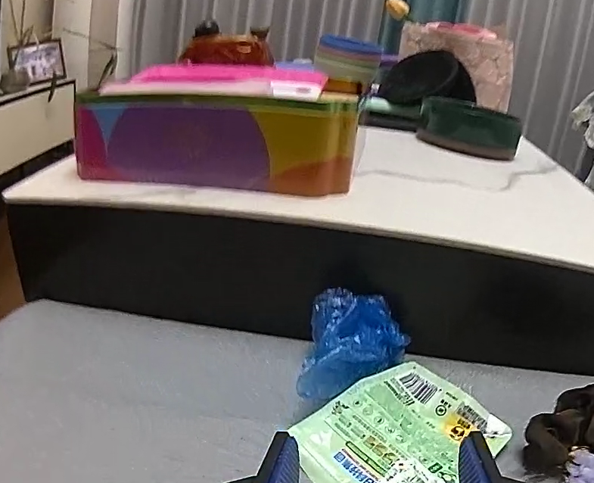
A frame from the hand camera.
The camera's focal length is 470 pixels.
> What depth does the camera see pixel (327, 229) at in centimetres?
32.0 centimeters
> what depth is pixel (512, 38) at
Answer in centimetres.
184.2 centimeters
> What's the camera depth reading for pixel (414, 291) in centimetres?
32.4 centimeters
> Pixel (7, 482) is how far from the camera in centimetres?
21.6 centimeters
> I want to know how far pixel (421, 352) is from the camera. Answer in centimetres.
34.1 centimeters
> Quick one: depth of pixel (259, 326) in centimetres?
35.9 centimeters
